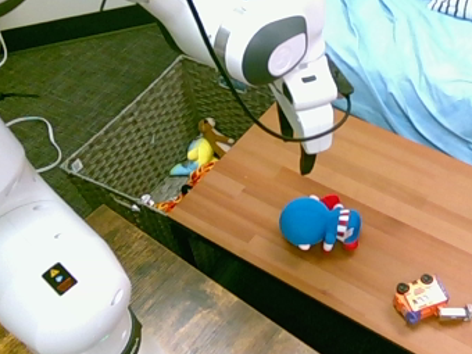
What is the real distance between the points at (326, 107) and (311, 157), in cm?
13.6
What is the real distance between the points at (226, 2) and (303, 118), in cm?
18.6
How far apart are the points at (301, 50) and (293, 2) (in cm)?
6.0
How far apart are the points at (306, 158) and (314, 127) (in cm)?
11.9
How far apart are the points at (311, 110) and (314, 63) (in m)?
0.066
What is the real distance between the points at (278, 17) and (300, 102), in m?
0.129
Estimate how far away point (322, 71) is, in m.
0.771
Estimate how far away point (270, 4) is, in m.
0.663
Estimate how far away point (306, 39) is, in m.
0.693
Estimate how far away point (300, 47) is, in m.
0.687
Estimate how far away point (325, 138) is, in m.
0.792
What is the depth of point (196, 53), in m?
0.693
